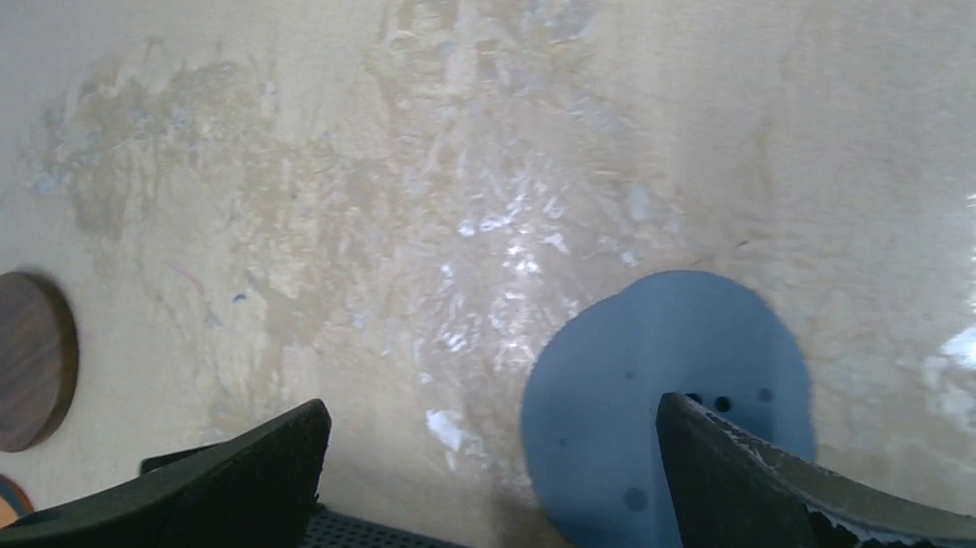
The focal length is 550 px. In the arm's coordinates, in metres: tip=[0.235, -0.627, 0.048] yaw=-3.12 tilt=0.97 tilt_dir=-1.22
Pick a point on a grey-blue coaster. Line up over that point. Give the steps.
Grey-blue coaster: at (686, 334)
Where the gripper would land: (538, 398)
Error right in the image ≈ 0.045 m
Error up in the image ≈ 0.020 m
Image right, in the arm's axes = (cos(yaw), sin(yaw)) = (cos(-3.12), sin(-3.12)) = (-1.000, -0.022)
Image up, in the arm's axes = (-sin(yaw), cos(yaw)) = (0.022, -1.000)
Move = error right × image right + error up × image up = 0.045 × (-1.000, -0.022) + 0.020 × (0.022, -1.000) = (-0.045, -0.021) m
Target = tip + move = (0.235, -0.627) + (-0.045, -0.021) = (0.190, -0.648) m
Length of the move = √((-0.045)² + (-0.021)²) = 0.050 m
Lined up already (within 0.02 m)? 0.050 ≥ 0.02, so no
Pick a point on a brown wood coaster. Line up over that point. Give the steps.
Brown wood coaster: at (23, 324)
Where the gripper would land: (538, 398)
Error right in the image ≈ -0.270 m
Error up in the image ≈ 0.025 m
Image right, in the arm's axes = (cos(yaw), sin(yaw)) = (cos(-3.12), sin(-3.12)) = (-1.000, -0.022)
Image up, in the arm's axes = (-sin(yaw), cos(yaw)) = (0.022, -1.000)
Move = error right × image right + error up × image up = -0.270 × (-1.000, -0.022) + 0.025 × (0.022, -1.000) = (0.271, -0.019) m
Target = tip + move = (0.235, -0.627) + (0.271, -0.019) = (0.506, -0.646) m
Length of the move = √(0.271² + (-0.019)²) = 0.272 m
Lined up already (within 0.02 m)? 0.272 ≥ 0.02, so no
